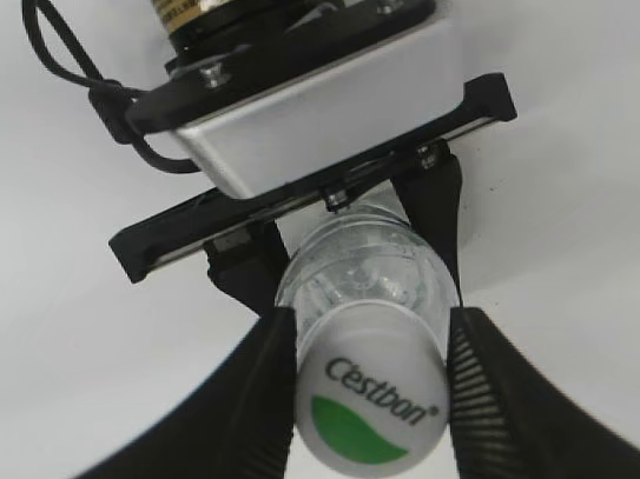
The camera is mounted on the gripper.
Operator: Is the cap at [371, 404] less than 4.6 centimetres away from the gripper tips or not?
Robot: yes
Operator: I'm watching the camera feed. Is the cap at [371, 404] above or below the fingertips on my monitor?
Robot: below
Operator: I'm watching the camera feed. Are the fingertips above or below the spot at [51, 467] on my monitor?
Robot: above
